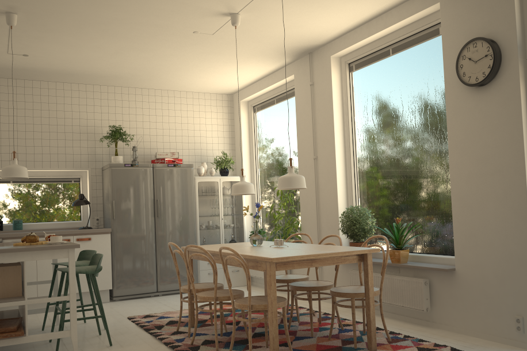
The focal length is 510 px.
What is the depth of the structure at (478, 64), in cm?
391.3
